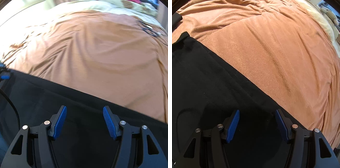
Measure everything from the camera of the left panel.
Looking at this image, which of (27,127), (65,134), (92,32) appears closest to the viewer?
(27,127)

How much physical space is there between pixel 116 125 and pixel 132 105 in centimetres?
12.5

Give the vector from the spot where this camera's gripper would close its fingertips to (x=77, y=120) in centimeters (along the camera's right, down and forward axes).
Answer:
(-1.5, 3.5, 2.9)

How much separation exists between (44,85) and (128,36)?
0.391 metres

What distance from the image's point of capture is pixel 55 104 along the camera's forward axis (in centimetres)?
18.0

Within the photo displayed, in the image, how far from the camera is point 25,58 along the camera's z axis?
1.139ft

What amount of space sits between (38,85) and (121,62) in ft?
0.855

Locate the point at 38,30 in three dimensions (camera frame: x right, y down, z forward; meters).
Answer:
(-0.402, -0.475, 0.508)

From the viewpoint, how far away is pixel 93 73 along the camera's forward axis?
0.732ft

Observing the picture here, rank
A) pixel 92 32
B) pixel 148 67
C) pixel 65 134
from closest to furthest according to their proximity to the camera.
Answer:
pixel 65 134, pixel 148 67, pixel 92 32

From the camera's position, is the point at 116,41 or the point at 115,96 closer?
the point at 115,96

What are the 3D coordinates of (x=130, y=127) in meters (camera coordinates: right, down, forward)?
(0.046, 0.043, 0.063)

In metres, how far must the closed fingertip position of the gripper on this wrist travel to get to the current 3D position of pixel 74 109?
0.051

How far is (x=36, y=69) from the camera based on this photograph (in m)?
0.277

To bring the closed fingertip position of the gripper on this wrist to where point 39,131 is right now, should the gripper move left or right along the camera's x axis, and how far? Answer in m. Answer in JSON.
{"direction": "left", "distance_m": 0.045}

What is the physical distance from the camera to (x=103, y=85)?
0.669 ft

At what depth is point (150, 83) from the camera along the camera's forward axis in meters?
0.178

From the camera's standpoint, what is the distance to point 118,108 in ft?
0.510

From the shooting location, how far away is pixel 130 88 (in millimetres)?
184

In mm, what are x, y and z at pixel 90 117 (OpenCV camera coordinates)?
(14, 69, 156)

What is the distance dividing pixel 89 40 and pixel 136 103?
0.908 feet

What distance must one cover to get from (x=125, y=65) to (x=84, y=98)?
0.518 ft

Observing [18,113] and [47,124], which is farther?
[18,113]

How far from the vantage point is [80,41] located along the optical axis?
300 mm

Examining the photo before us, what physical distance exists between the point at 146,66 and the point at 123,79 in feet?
0.357

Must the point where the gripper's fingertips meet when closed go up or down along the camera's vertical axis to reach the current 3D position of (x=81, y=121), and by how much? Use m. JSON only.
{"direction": "down", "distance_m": 0.035}

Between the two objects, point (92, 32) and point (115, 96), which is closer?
point (115, 96)
